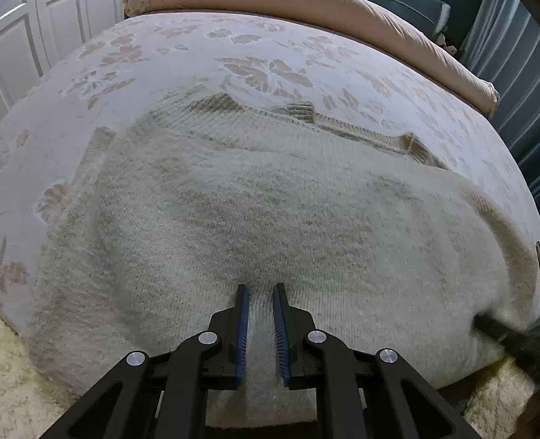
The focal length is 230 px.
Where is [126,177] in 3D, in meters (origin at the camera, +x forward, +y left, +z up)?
(0.124, 0.089, 0.027)

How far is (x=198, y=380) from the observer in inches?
2.10

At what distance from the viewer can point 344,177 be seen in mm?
160

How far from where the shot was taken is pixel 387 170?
0.591 ft

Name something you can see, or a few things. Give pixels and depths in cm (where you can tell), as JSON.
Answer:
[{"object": "pink duvet", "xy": [295, 3]}, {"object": "bed", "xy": [181, 56], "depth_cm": 28.4}, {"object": "cream knitted sweater", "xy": [257, 207], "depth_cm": 13.2}]

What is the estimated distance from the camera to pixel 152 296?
3.90 inches

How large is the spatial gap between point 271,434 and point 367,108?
0.381 metres

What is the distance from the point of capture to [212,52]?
30.6cm

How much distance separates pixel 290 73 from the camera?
30.3 cm

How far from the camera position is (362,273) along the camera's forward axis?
12.8 cm

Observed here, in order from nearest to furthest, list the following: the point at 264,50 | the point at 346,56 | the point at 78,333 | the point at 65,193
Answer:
the point at 78,333 < the point at 65,193 < the point at 264,50 < the point at 346,56

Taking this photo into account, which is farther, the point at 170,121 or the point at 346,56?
the point at 346,56

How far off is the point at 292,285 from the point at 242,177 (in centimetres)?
6.9

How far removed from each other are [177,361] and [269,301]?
0.200ft

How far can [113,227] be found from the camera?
0.355 feet

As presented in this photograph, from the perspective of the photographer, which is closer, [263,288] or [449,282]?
[263,288]

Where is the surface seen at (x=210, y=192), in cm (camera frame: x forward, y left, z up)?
(13.1, 3.4, 1.6)

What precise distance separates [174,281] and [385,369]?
0.325 ft
